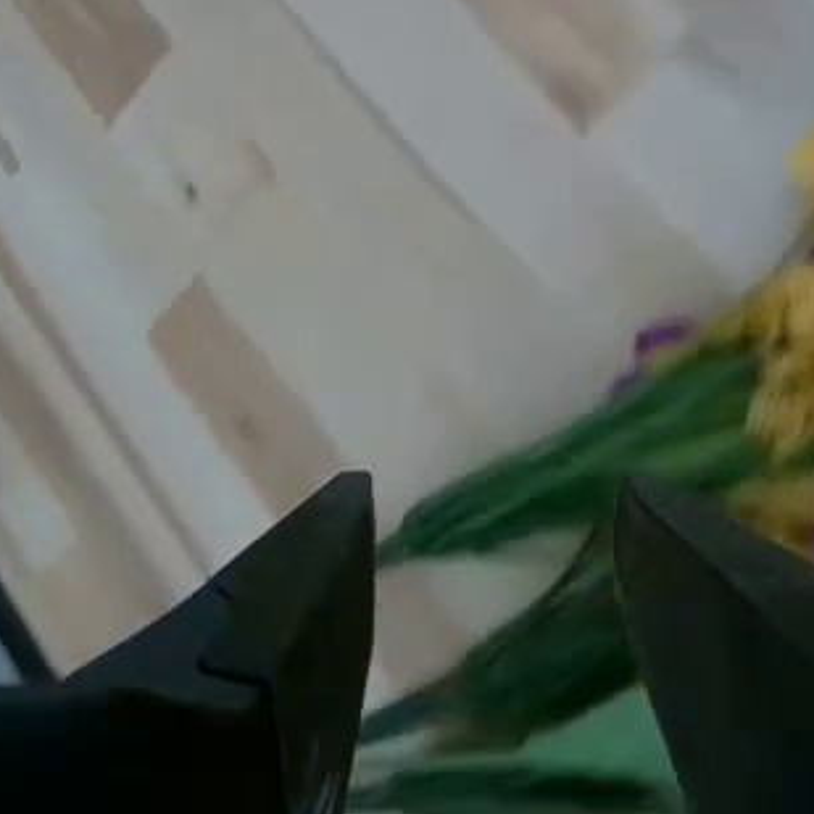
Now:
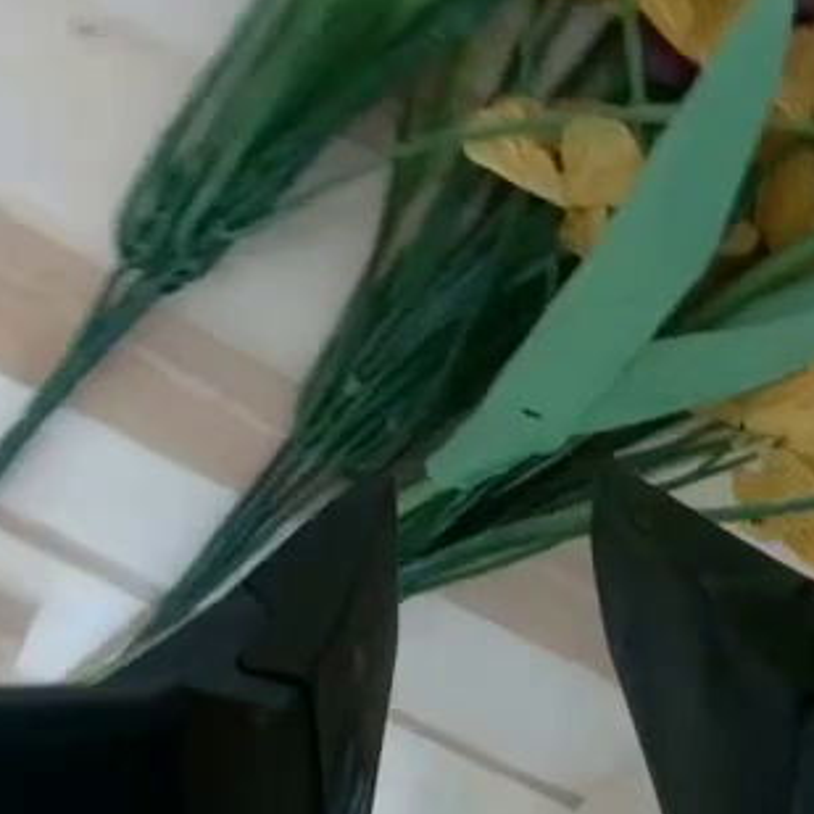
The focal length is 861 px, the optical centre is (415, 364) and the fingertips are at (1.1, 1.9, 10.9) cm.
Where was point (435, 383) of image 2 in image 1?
[557, 690]
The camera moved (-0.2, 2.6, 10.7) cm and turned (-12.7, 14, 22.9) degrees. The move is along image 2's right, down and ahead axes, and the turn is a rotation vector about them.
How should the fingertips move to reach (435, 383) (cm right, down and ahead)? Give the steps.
Same point in image 1: (557, 690)
Lens distortion: small
With the camera's turn undone = (557, 690) rotated by (12.7, -14, -22.9) degrees = (419, 451)
Disparity in y = 451 - 383 = 68 px
Pixels from centre = 451 - 364 = 87 px
Depth = (focal length × move down - pixels from centre × move ahead) / disparity = (861 × 2.6 - 87 × 10.7) / 68 = (2238.6 - 930.9) / 68 = 1307.7 / 68 = 19.2 cm
Right of the camera = (x - centre x) × depth / focal length = (435 - 415) × 19.2 / 861 = 0.4 cm
Down from the camera = (y - centre y) × depth / focal length = (383 - 364) × 19.2 / 861 = 0.4 cm
Offset = (right, down, depth) - fingertips = (0.4, 0.4, 19.2) - (1.1, 1.9, 10.9) = (-0.7, -1.5, 8.3) cm
Would the fingertips close on that exact spot? no
